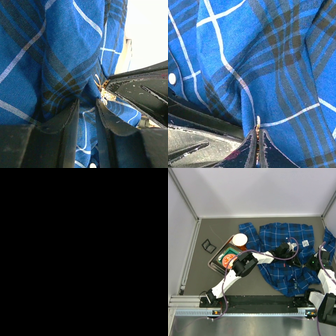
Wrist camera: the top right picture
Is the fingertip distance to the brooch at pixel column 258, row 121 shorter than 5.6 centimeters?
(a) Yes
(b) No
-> a
